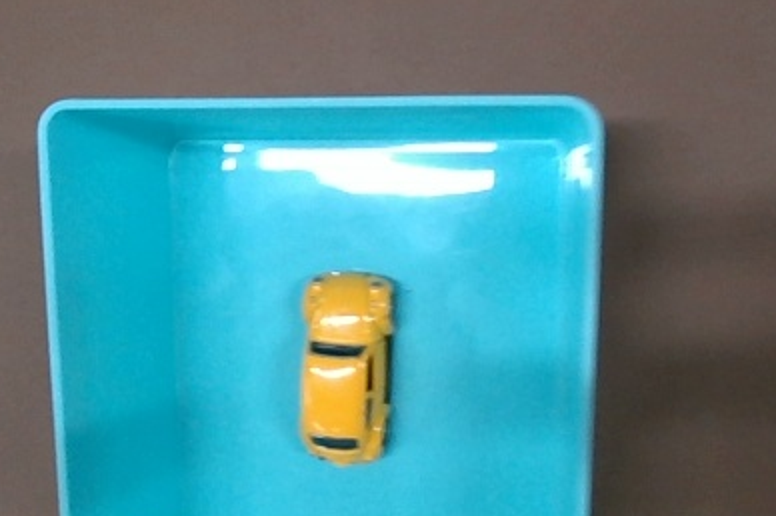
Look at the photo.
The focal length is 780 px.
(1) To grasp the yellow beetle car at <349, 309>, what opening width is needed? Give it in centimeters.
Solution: The width across the yellow beetle car at <349, 309> works out to 4.5 centimeters.
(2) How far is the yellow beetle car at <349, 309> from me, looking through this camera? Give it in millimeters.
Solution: The estimated depth of the yellow beetle car at <349, 309> from the camera is 400 millimeters.
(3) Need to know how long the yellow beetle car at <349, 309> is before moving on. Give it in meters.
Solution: The longest measurement of the yellow beetle car at <349, 309> is around 0.102 meters.
